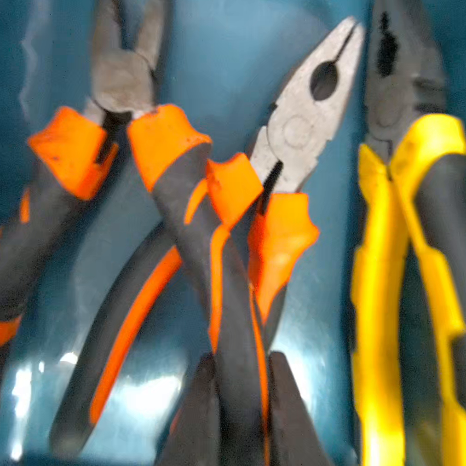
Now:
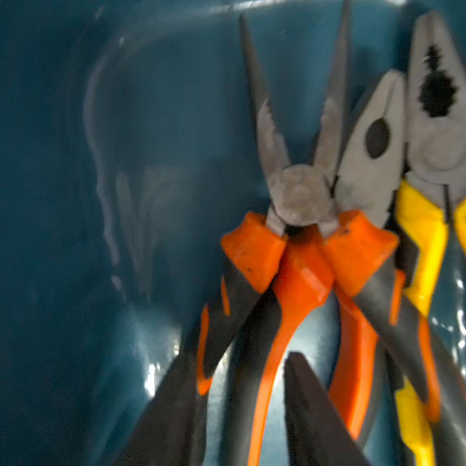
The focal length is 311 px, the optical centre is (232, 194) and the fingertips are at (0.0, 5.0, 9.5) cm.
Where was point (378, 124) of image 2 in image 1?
[329, 69]
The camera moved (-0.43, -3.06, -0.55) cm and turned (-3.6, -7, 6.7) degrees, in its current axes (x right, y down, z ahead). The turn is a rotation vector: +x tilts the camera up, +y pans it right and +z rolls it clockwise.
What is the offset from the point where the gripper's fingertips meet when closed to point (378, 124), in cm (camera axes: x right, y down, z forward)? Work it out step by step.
Same point in image 1: (329, 69)
Lens distortion: small
With the camera's turn undone = (329, 69) rotated by (3.6, 7, -6.7) degrees = (358, 26)
Disparity in y = 26 - 124 = -98 px
Pixels from centre = 26 - 194 = -168 px
Depth = (focal length * move down - pixels from centre * move ahead) / disparity = (311 * (-3.06) - (-168) * (-0.55)) / (-98) = (-951.66 - 92.4) / (-98) = -1044.06 / (-98) = 10.7 cm
Right of the camera ≈ 5.0 cm
Down from the camera ≈ -2.2 cm
Offset = (right, down, depth) - fingertips = (5.0, -2.2, 10.7) - (0.0, 5.0, 9.5) = (5.0, -7.2, 1.2) cm
Is that point where the fingertips would close? no
